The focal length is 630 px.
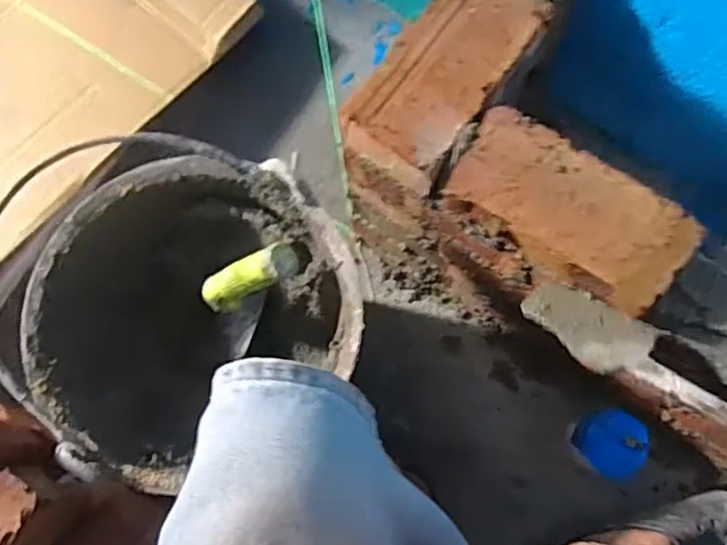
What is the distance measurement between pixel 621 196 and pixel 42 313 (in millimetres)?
555

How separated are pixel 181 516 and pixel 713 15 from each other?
67.5 centimetres

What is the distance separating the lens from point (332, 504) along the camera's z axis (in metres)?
0.328

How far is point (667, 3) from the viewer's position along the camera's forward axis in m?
0.669

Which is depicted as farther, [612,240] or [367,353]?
[367,353]

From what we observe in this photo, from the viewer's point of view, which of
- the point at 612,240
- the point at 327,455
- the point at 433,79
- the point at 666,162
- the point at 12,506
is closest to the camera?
the point at 327,455

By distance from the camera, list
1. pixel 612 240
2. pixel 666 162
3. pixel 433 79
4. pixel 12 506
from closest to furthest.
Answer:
pixel 12 506 → pixel 612 240 → pixel 433 79 → pixel 666 162

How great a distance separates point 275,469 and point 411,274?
0.548 m

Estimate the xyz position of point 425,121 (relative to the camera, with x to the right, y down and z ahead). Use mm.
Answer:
(60, -136, 599)

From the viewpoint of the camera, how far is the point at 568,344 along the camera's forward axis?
21.57 inches

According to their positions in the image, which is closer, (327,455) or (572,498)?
(327,455)

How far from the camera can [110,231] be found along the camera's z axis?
25.73 inches

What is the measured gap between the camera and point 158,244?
690mm

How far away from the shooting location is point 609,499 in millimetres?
754

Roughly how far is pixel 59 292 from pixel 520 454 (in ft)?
1.853

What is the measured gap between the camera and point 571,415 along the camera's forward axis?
800 millimetres

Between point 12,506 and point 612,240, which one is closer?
point 12,506

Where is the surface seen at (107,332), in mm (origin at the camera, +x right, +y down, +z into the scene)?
(-256, 64, 646)

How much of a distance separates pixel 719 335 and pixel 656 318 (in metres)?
0.064

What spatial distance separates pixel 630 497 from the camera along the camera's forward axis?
754 mm

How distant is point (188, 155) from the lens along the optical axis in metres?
0.617

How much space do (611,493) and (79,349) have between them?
25.25 inches

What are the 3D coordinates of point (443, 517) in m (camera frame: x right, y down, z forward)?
(0.051, 0.155, 0.377)
